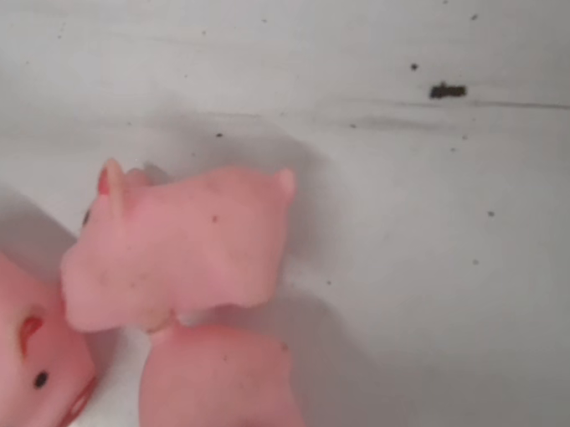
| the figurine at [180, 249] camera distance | 10 cm |
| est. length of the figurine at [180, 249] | 4 cm |
